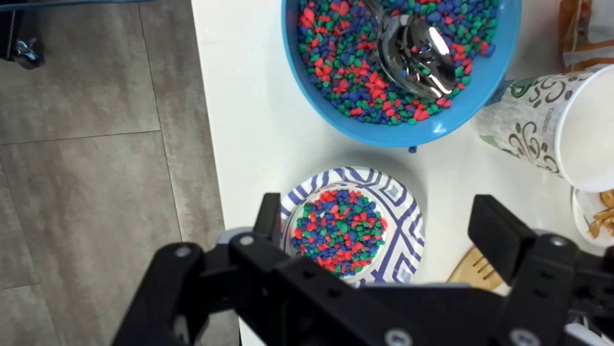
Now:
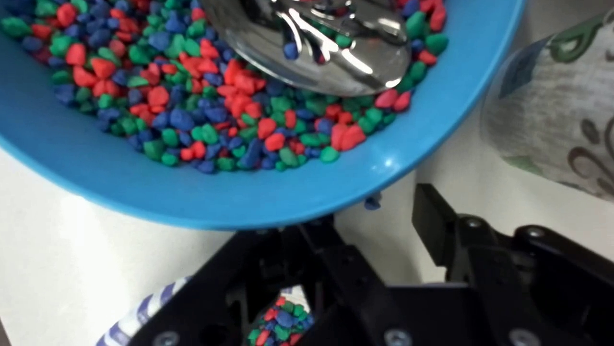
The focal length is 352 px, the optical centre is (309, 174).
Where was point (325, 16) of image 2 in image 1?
[420, 60]
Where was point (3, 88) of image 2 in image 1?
[302, 76]
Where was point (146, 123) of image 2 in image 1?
[339, 96]
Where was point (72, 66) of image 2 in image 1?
[315, 66]
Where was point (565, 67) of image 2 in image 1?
[515, 99]
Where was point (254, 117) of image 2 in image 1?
[383, 100]
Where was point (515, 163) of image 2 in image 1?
[485, 139]
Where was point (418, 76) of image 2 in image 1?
[455, 93]
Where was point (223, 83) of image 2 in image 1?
[368, 81]
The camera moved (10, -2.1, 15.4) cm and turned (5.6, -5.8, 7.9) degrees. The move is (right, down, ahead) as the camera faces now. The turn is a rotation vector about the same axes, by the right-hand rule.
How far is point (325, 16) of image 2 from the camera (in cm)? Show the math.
Same point in image 1: (420, 60)
Lens distortion: small
With the camera's turn undone = (420, 60) rotated by (-5.6, 5.8, -7.9) degrees = (442, 77)
Disparity in x = 442 - 325 = 117 px
Pixels from centre = 442 - 309 = 133 px
Depth = (focal length * move right - pixels from centre * move ahead) / disparity = (352 * 10 - 133 * 15.4) / 117 = (3520 - 2048.2) / 117 = 1471.8 / 117 = 12.6 cm
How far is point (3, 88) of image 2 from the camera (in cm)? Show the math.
Same point in image 1: (302, 76)
Lens distortion: small
With the camera's turn undone = (302, 76) rotated by (-5.6, 5.8, -7.9) degrees = (327, 111)
Disparity in x = 327 - 3 = 324 px
Pixels from centre = 327 - 309 = 18 px
Depth = (focal length * move right - pixels from centre * move ahead) / disparity = (352 * 10 - 18 * 15.4) / 324 = (3520 - 277.2) / 324 = 3242.8 / 324 = 10.0 cm
